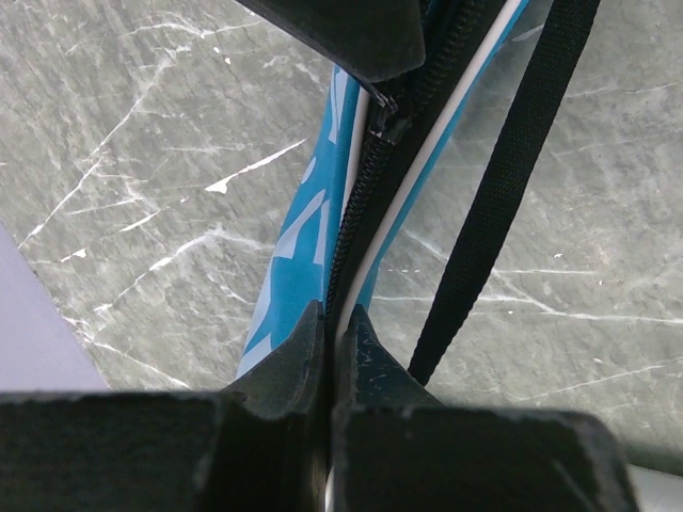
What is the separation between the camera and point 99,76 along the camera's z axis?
363mm

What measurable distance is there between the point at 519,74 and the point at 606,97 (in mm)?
47

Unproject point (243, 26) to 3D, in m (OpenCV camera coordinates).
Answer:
(-0.063, -0.148, 0.300)

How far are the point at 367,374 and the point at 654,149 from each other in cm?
22.9

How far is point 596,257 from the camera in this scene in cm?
26.5

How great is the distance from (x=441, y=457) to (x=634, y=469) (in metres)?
0.341

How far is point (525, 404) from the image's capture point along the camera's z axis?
1.057 feet

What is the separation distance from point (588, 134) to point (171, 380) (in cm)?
43.4

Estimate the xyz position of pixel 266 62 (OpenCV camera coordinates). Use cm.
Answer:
(-4.9, -12.6, 30.3)

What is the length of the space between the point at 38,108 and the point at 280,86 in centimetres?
24.0

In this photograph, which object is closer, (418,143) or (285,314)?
(418,143)

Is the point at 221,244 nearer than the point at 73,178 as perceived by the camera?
Yes

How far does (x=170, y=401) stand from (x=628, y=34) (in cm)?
26.9

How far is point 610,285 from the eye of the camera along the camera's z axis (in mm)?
268

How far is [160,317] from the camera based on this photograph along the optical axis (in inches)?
17.57

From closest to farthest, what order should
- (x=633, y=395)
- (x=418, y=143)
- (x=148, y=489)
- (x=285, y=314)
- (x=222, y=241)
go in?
(x=148, y=489), (x=418, y=143), (x=285, y=314), (x=633, y=395), (x=222, y=241)

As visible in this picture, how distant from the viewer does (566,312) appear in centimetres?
28.5

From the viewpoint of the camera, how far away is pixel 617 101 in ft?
0.761

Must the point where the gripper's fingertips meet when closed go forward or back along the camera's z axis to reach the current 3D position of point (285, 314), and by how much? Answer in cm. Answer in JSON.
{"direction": "forward", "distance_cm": 2.1}

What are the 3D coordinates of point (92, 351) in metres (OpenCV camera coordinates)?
(-0.275, 0.106, 0.517)

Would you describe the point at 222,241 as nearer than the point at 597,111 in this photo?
No

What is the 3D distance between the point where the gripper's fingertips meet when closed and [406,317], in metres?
0.193

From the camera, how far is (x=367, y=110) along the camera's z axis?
10.1cm

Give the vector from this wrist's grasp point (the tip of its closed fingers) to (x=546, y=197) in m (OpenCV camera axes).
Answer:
(0.120, -0.052, 0.115)

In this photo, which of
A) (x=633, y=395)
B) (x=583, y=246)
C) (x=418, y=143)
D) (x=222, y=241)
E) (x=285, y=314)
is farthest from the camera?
(x=222, y=241)

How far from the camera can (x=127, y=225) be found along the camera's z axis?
0.415 metres

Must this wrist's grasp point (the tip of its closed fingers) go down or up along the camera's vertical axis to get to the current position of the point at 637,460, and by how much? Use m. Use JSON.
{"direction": "down", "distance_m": 0.122}
